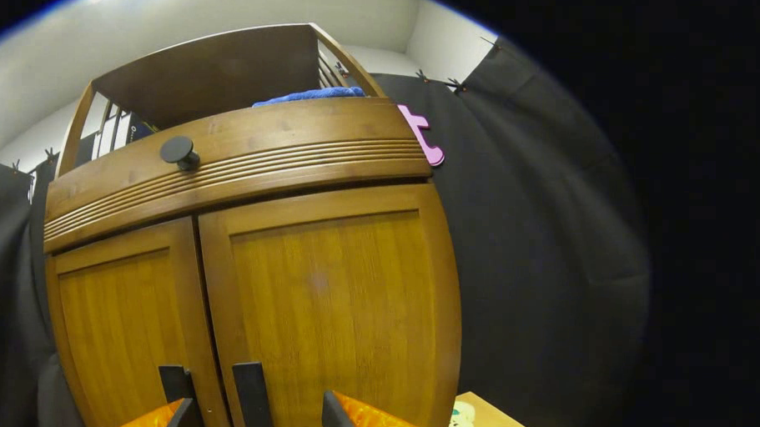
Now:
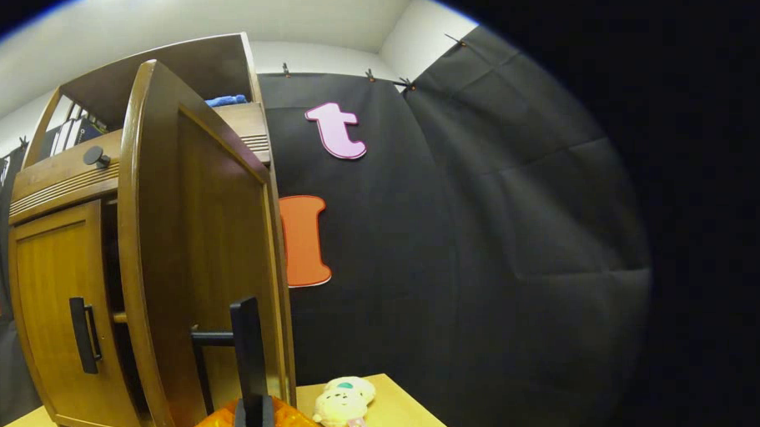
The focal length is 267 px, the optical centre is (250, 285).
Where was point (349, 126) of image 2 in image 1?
[422, 130]
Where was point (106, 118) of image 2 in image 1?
[151, 117]
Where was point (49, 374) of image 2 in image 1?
out of view
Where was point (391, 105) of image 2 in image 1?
[453, 108]
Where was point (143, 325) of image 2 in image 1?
moved
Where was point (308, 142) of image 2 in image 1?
hidden
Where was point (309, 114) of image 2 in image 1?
hidden
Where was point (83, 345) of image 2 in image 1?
hidden
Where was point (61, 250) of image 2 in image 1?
[133, 291]
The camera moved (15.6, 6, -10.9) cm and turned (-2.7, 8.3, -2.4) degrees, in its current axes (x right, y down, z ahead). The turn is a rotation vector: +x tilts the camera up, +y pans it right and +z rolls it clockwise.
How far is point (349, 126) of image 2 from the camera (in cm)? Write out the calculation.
Match in image 1: (422, 130)
Lens distortion: too large to triangulate
Depth by eye ≈ 80.2 cm
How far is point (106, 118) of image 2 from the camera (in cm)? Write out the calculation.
Match in image 1: (151, 117)
Lens distortion: too large to triangulate
Depth by eye ≈ 72.5 cm
